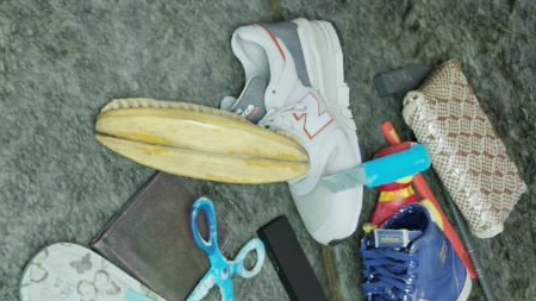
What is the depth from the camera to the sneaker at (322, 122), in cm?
107.2
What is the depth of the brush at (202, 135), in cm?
98.7
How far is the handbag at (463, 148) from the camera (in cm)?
122.8
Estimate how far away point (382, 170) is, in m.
1.067
